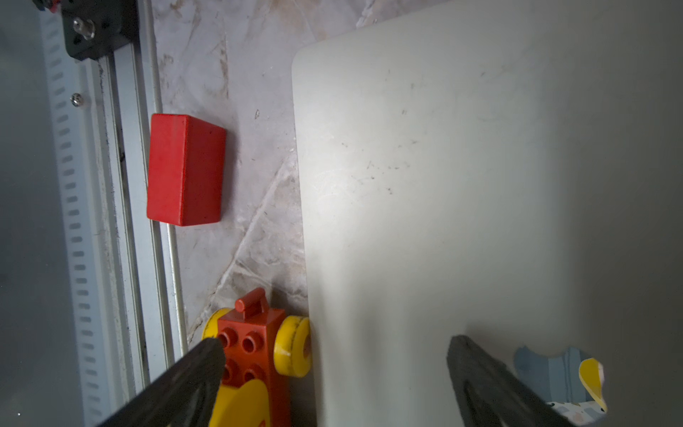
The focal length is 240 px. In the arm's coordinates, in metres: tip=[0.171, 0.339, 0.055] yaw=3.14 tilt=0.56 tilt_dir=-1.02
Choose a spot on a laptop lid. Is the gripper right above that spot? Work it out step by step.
Laptop lid: at (443, 185)
Spot straight below the gripper: (357, 315)
Offset right in the image ≈ 0.041 m
Offset up in the image ≈ 0.062 m
Image right, in the arm's axes = (cos(yaw), sin(yaw)) = (cos(3.14), sin(3.14)) = (-1.000, 0.002)
Image up, in the arm's axes = (-sin(yaw), cos(yaw)) = (-0.002, -1.000)
Move = offset right × image right + offset up × image up = 0.041 × (-1.000, 0.002) + 0.062 × (-0.002, -1.000) = (-0.041, -0.062) m
New position = tip + move = (0.171, 0.339) + (-0.041, -0.062) = (0.130, 0.277) m
Length of the move = √((-0.041)² + (-0.062)²) = 0.074 m
Lined up (within 0.02 m)? 0.074 ≥ 0.02, so no
